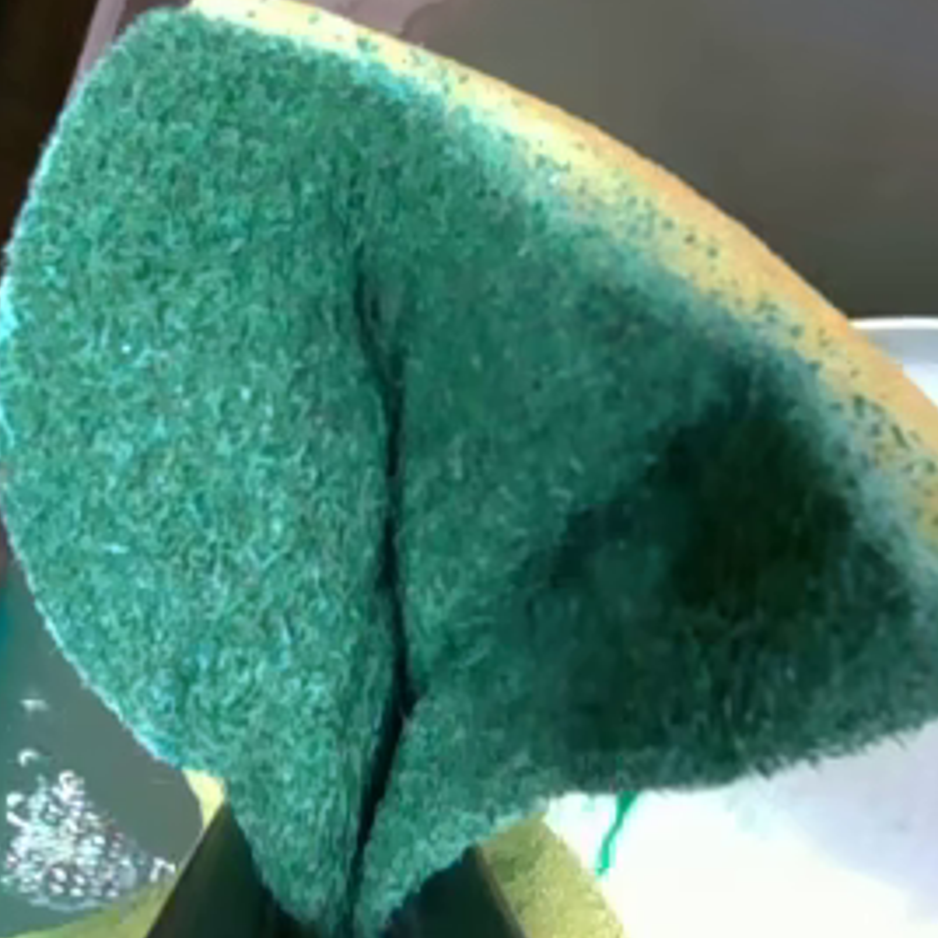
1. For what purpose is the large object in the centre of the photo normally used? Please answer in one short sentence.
It is normally used for scrubbing and cleaning dishes or surfaces.
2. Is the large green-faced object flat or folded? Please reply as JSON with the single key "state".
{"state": "folded"}
3. check: width of the sponge @ [449, 435] < 5 in?
yes
4. What's the camera's distance to the sponge @ [449, 435]?
3.1 in
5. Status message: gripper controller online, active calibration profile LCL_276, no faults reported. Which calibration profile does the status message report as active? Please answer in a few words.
LCL_276
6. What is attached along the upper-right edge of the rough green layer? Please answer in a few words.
A yellow-orange layer
